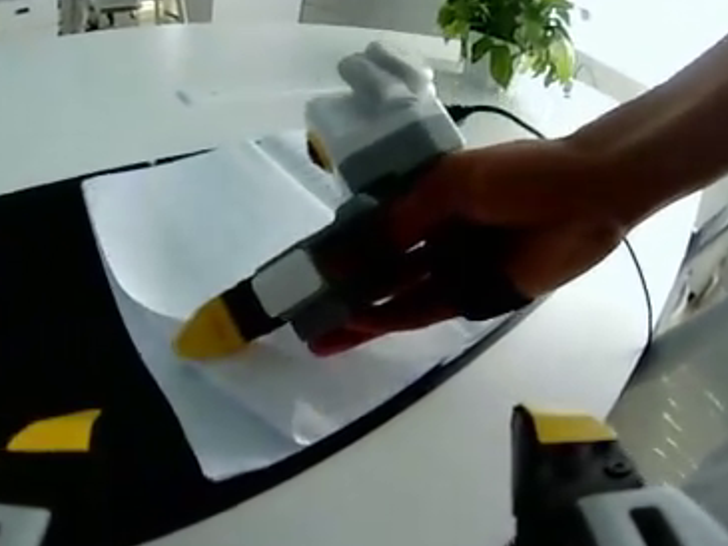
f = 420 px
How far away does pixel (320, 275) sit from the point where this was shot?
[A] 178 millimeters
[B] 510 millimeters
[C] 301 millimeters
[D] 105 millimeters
A
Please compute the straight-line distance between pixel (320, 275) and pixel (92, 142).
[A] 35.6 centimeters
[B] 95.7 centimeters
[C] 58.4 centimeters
A
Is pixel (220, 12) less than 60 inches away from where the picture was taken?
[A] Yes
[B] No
B
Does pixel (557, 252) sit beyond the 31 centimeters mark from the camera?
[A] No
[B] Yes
A
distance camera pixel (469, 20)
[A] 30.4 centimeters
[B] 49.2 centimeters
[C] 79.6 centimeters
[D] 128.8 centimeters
C
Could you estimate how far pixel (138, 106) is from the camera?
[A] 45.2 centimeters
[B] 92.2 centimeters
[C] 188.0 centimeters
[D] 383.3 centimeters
A
